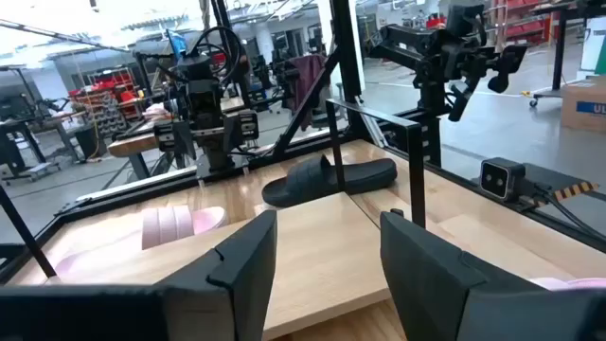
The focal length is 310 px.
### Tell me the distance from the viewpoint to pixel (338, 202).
42 cm.

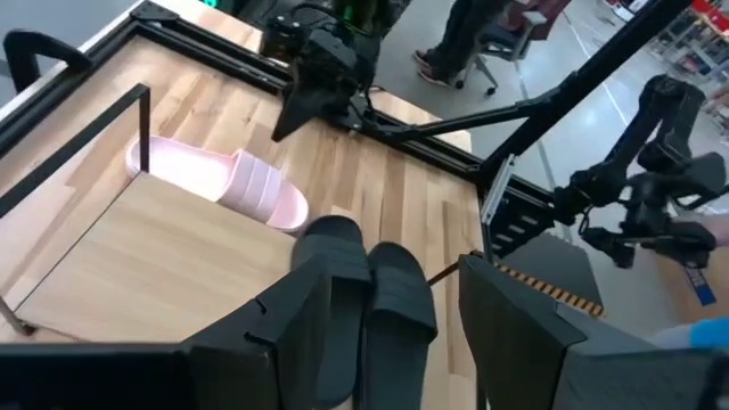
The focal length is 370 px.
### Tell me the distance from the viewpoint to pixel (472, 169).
83 cm.

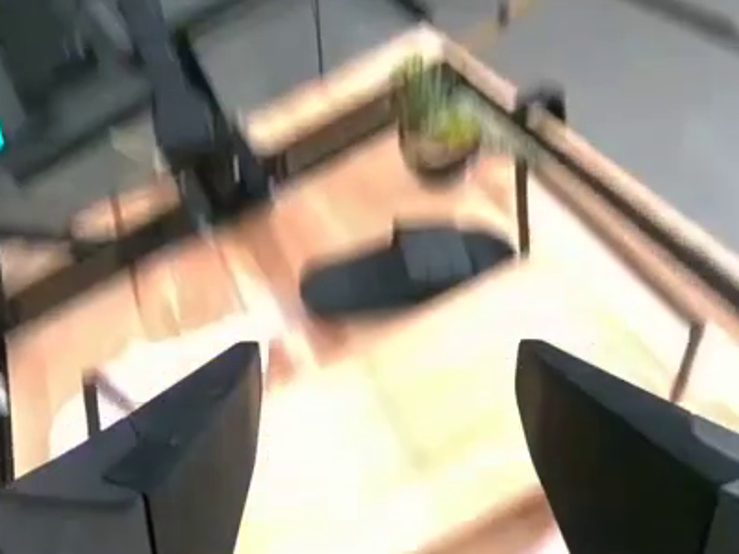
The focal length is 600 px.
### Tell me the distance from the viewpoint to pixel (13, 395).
72 cm.

